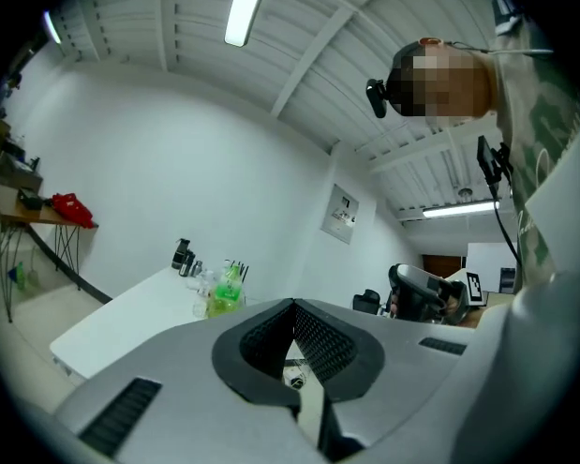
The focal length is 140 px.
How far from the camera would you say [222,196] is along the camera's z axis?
1260 millimetres

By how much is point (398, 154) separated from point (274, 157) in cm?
158.5

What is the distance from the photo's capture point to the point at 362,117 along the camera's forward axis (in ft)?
4.161

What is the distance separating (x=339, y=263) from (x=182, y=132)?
2.242 meters

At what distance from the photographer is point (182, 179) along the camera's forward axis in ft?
3.620

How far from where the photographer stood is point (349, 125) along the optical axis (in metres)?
1.432

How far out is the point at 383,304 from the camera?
78.07 inches

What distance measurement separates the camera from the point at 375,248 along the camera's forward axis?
7.016 ft

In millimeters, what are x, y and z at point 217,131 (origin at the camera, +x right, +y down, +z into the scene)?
(-767, -1061, 1222)

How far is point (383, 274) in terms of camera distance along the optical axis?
2249 millimetres

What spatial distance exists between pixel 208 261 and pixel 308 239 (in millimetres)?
1013

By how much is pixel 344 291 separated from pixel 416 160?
2018 mm

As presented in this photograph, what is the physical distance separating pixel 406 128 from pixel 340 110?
0.797 metres

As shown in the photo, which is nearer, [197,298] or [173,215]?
[197,298]

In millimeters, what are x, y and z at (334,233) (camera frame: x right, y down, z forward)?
(491, 21, 1537)

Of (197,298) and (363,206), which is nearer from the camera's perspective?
(197,298)

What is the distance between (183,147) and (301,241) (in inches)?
62.74

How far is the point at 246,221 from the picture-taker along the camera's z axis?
4.431 ft

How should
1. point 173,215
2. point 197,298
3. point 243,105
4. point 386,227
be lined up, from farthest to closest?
point 386,227 → point 243,105 → point 173,215 → point 197,298

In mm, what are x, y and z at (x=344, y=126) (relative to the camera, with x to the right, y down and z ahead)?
(685, -1345, 1480)

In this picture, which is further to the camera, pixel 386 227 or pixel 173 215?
pixel 386 227

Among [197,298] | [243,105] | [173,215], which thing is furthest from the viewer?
[243,105]

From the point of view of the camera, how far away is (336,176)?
5.193 ft
